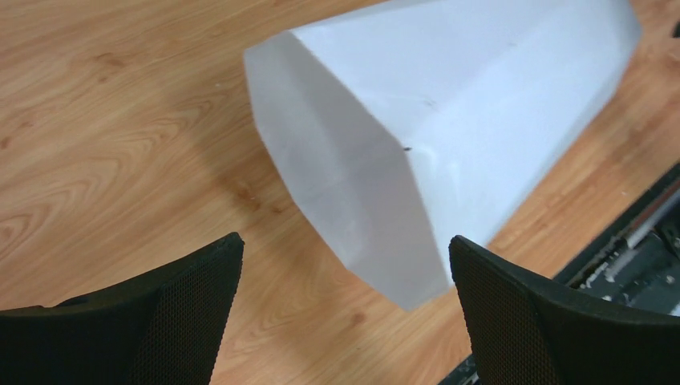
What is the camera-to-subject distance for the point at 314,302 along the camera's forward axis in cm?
35.4

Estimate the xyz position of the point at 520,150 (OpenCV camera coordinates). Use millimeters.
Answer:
(102, -27, 203)

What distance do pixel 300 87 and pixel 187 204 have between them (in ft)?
0.65

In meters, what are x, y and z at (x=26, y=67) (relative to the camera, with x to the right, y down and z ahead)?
(-0.288, -0.115, 0.308)

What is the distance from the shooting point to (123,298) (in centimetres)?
7.5

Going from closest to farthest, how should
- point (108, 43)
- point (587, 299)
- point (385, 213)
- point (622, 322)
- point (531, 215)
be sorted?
point (622, 322) → point (587, 299) → point (385, 213) → point (108, 43) → point (531, 215)

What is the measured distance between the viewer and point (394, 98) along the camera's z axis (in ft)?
0.54

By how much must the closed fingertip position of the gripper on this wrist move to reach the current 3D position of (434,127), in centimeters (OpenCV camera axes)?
(4.2, -5.1, 1.3)

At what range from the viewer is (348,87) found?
0.16 meters

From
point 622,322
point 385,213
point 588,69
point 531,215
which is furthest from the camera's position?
point 531,215

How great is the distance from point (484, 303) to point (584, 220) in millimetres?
429

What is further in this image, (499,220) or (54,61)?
(54,61)

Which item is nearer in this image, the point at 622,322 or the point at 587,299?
the point at 622,322

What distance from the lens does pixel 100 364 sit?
0.06 metres

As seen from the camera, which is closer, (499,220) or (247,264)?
(499,220)

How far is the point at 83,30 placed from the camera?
322 millimetres

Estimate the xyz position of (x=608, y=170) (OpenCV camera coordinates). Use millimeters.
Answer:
(354, -35, 462)

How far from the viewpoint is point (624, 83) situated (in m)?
0.48

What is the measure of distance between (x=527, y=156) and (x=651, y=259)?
0.42 meters

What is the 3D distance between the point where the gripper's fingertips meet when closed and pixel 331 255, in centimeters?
21.8

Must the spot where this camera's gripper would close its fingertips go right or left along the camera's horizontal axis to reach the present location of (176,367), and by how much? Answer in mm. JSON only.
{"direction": "left", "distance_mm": 45}

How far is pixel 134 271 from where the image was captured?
12.44 inches

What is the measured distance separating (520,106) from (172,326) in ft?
0.67

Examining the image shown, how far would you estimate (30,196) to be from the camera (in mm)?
301

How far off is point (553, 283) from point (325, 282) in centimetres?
28.7

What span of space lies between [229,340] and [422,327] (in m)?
0.20

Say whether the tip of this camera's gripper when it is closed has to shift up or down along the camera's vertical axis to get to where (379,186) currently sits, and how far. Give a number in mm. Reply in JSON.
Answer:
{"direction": "up", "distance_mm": 24}
